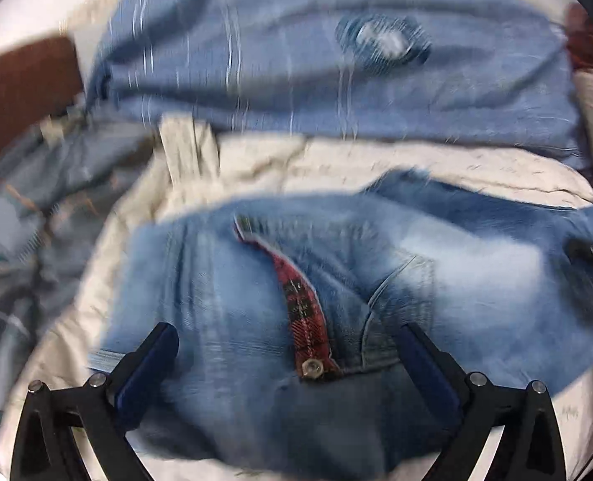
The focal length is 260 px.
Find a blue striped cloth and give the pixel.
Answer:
[329, 81]

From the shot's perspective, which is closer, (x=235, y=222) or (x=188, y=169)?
(x=235, y=222)

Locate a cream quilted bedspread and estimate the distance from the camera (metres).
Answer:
(371, 164), 0.305 metres

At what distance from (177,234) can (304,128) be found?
0.243m

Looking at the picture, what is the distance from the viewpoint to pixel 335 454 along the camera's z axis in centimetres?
7.1

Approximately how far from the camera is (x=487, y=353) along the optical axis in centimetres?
11.4

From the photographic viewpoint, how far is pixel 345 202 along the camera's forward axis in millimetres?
198

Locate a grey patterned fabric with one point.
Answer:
[16, 223]

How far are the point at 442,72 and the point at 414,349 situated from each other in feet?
1.447

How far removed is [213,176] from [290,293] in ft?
0.755

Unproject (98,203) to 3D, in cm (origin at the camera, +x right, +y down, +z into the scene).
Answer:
(-22.1, -4.4, 22.4)

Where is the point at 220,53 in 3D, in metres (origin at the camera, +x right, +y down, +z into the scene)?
(-0.117, -0.304, 0.320)

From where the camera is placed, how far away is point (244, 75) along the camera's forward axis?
296 millimetres

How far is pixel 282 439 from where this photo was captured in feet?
0.248

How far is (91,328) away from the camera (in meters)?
0.148

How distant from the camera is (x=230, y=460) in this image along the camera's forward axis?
0.068m

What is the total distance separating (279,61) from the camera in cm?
30.2

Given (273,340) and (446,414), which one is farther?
(273,340)

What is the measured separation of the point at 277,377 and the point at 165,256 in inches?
4.22
